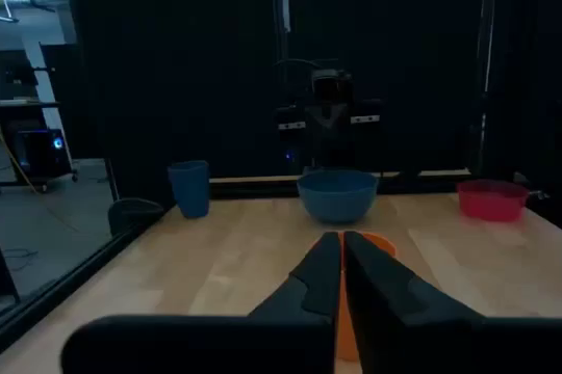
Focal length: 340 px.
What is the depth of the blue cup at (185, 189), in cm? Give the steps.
Physical size ≈ 6.6 cm
Opposite edges: (173, 190), (208, 188)
Size in the image = √((208 − 173)² + (190 − 188)²) = 35 px
Distance = focal length × physical size / size in the image = 340 × 6.6 / 35 = 64.1 cm
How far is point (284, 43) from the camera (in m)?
0.75
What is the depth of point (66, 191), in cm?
343.0
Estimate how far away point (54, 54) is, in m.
3.33
